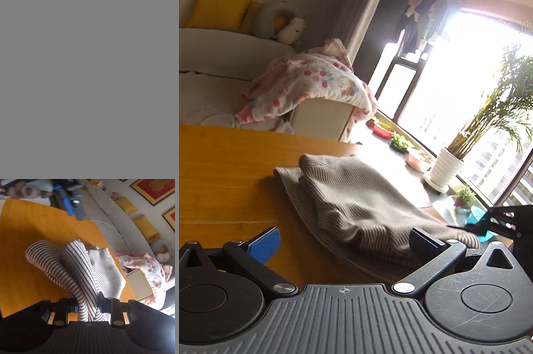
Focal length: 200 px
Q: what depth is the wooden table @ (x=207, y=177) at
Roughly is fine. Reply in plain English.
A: 0.25 m or so.
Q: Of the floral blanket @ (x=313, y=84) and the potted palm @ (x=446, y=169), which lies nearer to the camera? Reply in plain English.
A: The closer one is the floral blanket.
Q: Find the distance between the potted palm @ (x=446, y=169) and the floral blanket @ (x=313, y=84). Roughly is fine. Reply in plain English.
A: 1.71 m or so.
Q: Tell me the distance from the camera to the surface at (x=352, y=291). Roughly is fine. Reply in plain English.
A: Estimated at 0.06 m.
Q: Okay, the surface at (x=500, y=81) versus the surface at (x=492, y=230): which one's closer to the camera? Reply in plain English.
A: The surface at (x=492, y=230) is in front.
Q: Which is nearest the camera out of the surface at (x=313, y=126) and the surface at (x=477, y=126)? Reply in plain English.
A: The surface at (x=313, y=126) is nearer the lens.
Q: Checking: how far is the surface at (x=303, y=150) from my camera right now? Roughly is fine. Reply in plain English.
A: 0.44 m.
